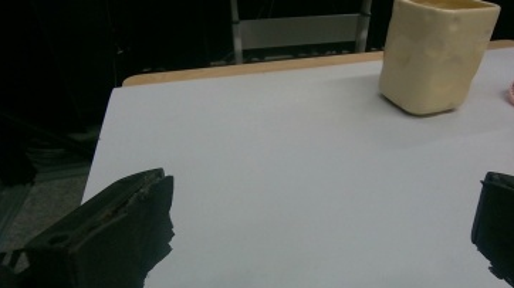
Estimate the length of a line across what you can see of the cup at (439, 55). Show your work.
Real size ≈ 9.8 cm
Endpoints: (386, 44), (479, 64)
Apparent size = √((479 − 386)² + (64 − 44)²) = 95 px
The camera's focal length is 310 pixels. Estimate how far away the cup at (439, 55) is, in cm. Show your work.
Depth = focal length × real size / apparent size = 310 × 9.8 / 95 = 32.0 cm
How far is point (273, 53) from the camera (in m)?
2.119
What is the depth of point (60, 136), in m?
1.176
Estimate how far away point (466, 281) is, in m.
0.187
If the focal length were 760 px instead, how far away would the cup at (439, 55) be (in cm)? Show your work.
Depth = focal length × real size / apparent size = 760 × 9.8 / 95 = 78.4 cm
